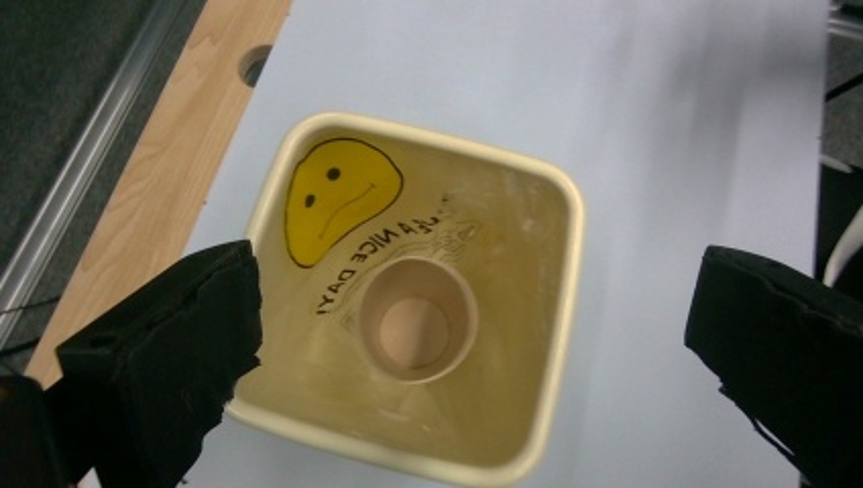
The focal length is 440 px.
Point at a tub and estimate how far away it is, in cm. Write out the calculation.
Pixel: (562, 336)
Opposite edges: (370, 461), (442, 135)
Size in pixels = √((442 − 370)² + (461 − 135)²) = 334 px
True size ≈ 15.5 cm
Distance = focal length × true size / size in pixels = 440 × 15.5 / 334 = 20.4 cm
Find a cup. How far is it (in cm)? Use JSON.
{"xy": [418, 322], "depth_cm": 33.3}
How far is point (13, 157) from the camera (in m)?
1.22
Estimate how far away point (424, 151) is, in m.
0.23
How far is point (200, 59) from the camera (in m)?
0.44
